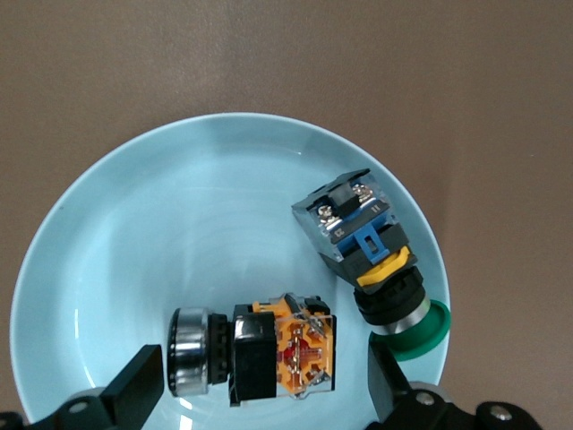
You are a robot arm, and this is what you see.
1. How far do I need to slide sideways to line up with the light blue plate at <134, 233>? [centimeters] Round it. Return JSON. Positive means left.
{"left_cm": 6}
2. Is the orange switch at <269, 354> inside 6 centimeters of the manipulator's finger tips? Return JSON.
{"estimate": true}
